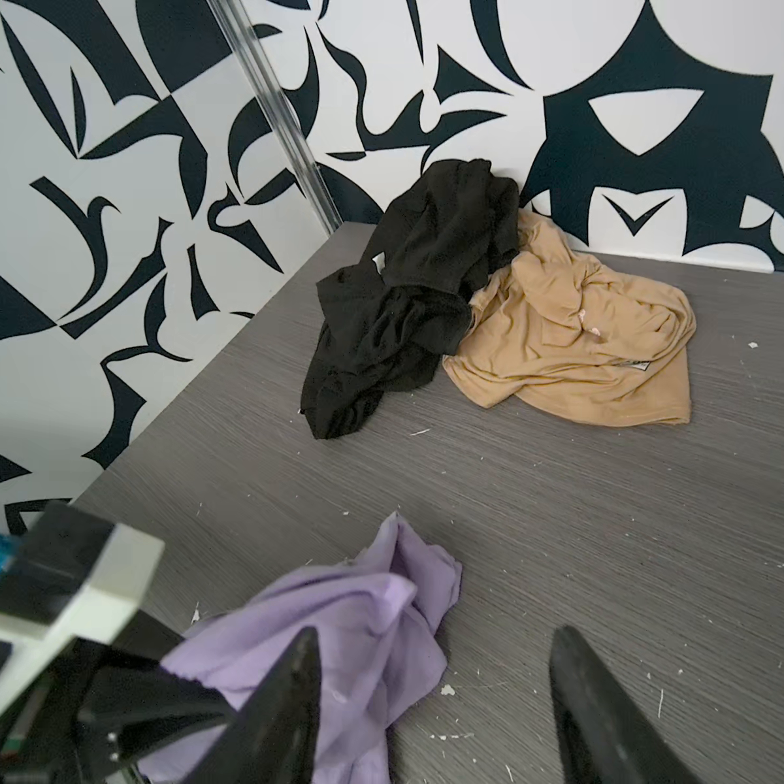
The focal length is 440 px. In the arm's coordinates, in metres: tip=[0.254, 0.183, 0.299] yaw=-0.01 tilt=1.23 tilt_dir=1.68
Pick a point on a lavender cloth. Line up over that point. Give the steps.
Lavender cloth: pixel (377, 602)
Going straight down, the gripper lands at: (569, 767)
Error right in the picture: about -0.103 m
Error up in the picture: about 0.080 m
Picture right, in the arm's axes = (cos(yaw), sin(yaw)) = (cos(-0.01), sin(-0.01)) = (1.000, -0.010)
Picture up, in the arm's axes = (-sin(yaw), cos(yaw)) = (0.010, 1.000)
Move = error right * picture right + error up * picture up = -0.103 * (1.000, -0.010) + 0.080 * (0.010, 1.000) = (-0.102, 0.081) m
Goal = tip + move = (0.254, 0.183) + (-0.102, 0.081) = (0.152, 0.264) m
Length of the move = sqrt((-0.102)^2 + 0.081^2) = 0.130 m
Lined up before the move (within 0.02 m)? 0.130 >= 0.02, so no
